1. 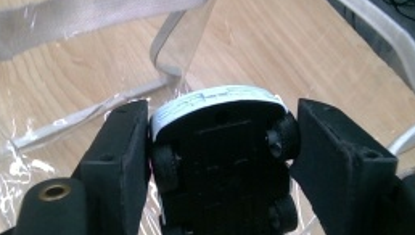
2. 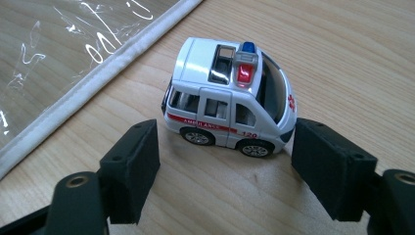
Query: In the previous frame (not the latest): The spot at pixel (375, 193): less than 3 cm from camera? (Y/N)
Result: N
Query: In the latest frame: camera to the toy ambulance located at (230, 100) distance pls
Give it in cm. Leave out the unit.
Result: 7.6
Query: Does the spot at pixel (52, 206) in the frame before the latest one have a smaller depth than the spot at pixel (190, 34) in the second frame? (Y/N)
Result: Y
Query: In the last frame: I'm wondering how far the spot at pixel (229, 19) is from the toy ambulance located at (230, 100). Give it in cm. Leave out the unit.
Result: 10.7
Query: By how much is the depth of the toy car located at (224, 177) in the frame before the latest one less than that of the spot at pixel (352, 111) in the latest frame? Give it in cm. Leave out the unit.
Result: 2.4
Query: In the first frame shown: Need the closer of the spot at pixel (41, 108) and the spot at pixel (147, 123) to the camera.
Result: spot at pixel (147, 123)
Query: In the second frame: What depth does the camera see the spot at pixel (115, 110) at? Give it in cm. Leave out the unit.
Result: 12.1
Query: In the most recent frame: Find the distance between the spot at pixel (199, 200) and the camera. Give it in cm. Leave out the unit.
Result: 9.7
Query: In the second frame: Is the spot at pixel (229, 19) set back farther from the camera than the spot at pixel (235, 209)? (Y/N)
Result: Y
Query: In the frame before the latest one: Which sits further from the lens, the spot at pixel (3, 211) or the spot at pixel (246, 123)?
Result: spot at pixel (3, 211)
